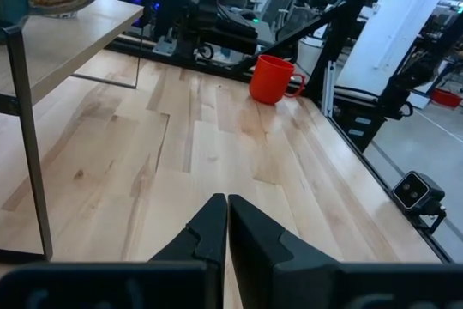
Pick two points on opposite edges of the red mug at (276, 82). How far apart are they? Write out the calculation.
Physical span ~ 12.9 cm
Opposite edges: (270, 104), (284, 59)
Span in pixels = sqrt((284 - 270)**2 + (104 - 59)**2) = 47 px
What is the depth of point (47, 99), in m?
0.454
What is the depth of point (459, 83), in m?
3.494
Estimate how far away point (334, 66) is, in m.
0.804
